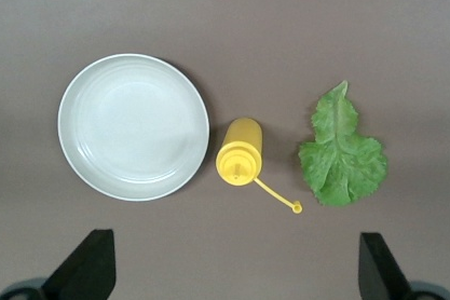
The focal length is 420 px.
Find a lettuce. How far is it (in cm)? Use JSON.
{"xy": [343, 159], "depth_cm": 56.8}
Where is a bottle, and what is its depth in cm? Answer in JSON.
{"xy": [241, 149], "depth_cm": 42.9}
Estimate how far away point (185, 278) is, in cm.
60.2
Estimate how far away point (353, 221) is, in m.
0.593
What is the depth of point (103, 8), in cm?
54.7
